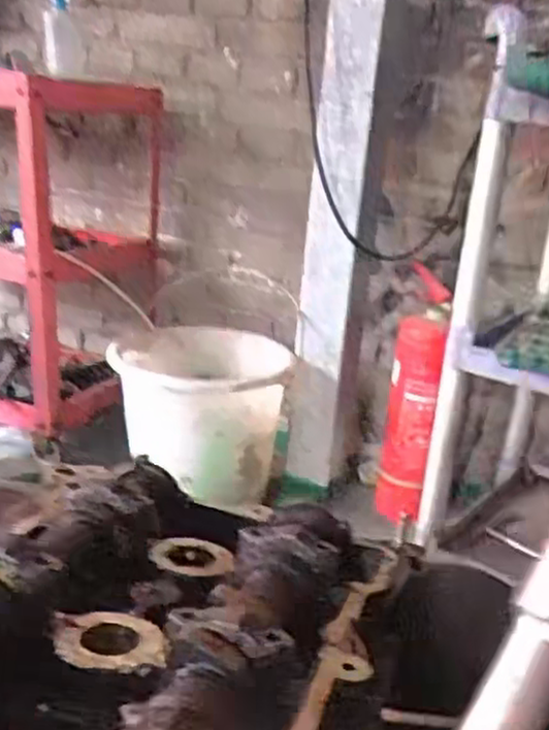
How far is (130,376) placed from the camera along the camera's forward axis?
1.406 m

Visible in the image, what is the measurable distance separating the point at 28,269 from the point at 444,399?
33.27 inches

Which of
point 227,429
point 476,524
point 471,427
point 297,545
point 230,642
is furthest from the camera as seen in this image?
point 471,427

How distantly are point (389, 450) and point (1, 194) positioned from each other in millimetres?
1303

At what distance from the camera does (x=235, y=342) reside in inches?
67.36

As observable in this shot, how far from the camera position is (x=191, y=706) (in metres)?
0.246

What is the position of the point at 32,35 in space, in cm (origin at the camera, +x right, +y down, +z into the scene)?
(-58.1, -79.3, 202.2)

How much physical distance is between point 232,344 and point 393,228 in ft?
1.677

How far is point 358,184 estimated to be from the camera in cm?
177.1

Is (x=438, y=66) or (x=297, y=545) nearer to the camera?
(x=297, y=545)

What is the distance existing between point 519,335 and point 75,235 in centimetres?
132.9

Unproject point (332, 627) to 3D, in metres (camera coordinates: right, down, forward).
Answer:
(0.026, 0.117, 0.336)

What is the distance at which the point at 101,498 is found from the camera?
387mm

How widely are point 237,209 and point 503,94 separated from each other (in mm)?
863

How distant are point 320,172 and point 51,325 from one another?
0.636 metres

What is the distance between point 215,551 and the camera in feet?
1.310

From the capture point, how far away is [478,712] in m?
0.166

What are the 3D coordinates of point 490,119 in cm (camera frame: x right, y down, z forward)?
(32.6, -36.7, 118.4)

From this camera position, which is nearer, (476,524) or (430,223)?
(476,524)

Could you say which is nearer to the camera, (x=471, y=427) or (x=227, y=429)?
(x=227, y=429)

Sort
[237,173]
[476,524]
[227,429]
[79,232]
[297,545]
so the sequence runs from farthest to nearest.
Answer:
1. [79,232]
2. [237,173]
3. [227,429]
4. [476,524]
5. [297,545]

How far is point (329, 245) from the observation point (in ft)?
5.477

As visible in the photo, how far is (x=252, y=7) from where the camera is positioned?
1814 millimetres
